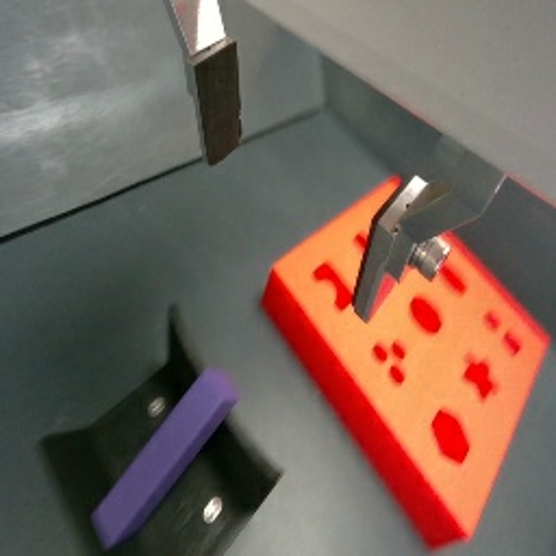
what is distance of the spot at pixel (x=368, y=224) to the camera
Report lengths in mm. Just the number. 394
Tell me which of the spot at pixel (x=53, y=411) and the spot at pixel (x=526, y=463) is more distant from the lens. spot at pixel (x=526, y=463)
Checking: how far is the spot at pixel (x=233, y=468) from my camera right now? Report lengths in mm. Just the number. 259
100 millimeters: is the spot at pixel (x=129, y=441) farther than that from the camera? yes
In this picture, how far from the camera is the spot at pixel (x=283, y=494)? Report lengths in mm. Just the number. 280
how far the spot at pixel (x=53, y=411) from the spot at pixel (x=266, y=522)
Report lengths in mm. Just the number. 180
